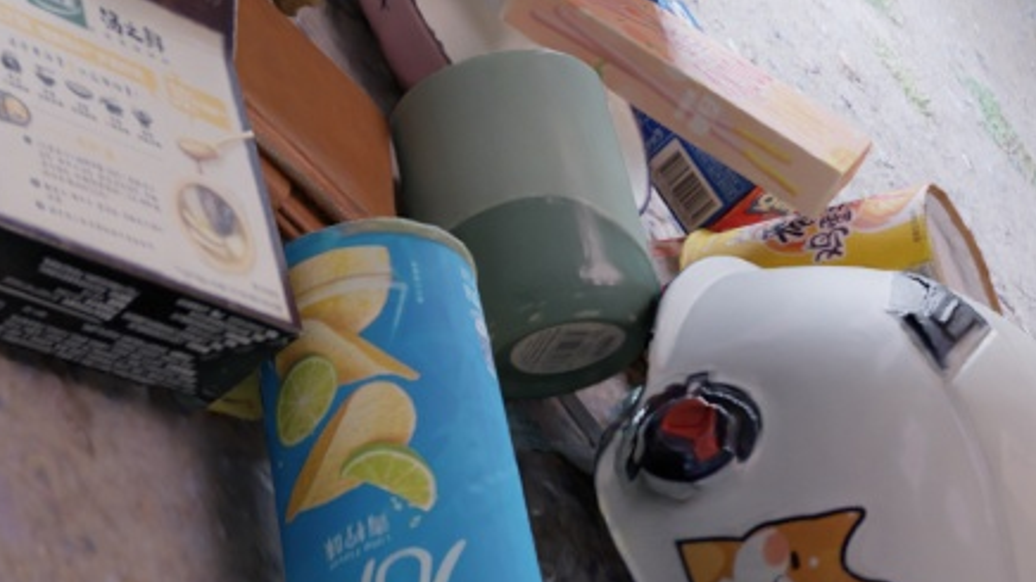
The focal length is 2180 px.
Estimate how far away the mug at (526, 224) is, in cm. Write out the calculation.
Edges: (453, 62), (628, 367)
Actual size across the line of sight ≈ 12.9 cm
Size in pixels = √((628 − 453)² + (367 − 62)²) = 352 px
Depth = focal length × actual size / size in pixels = 2180 × 12.9 / 352 = 79.9 cm
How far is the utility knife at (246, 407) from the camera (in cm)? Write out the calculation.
Edges: (211, 402), (565, 426)
Actual size across the line of sight ≈ 11.4 cm
Size in pixels = √((565 − 211)² + (426 − 402)²) = 355 px
Depth = focal length × actual size / size in pixels = 2180 × 11.4 / 355 = 70.0 cm
